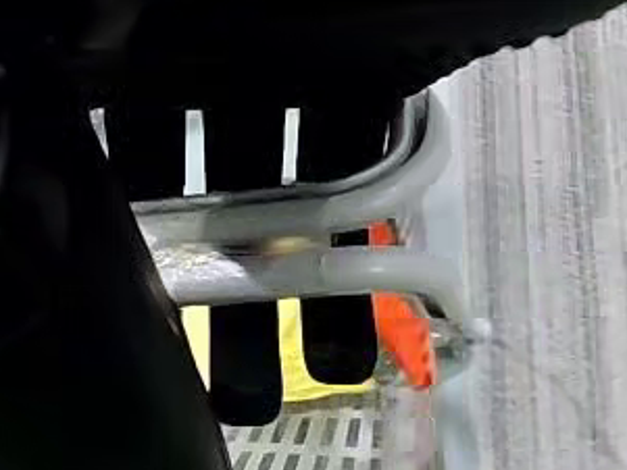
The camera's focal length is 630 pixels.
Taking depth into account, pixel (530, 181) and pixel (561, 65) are 5.4 in apart.
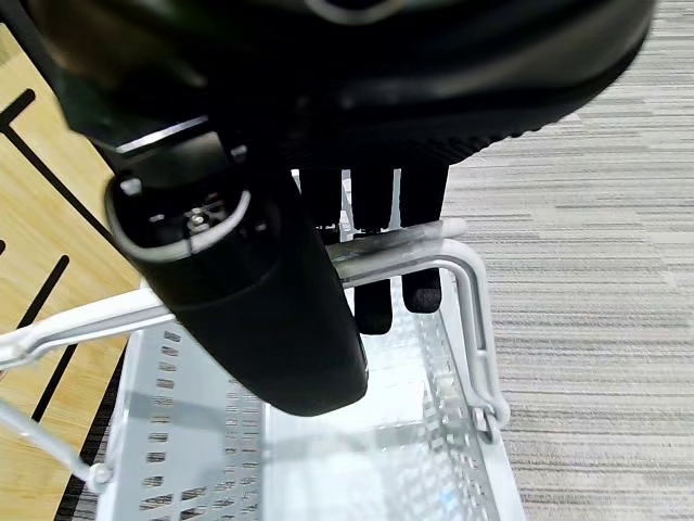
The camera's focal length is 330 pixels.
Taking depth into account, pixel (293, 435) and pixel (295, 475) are 1.5 in apart.
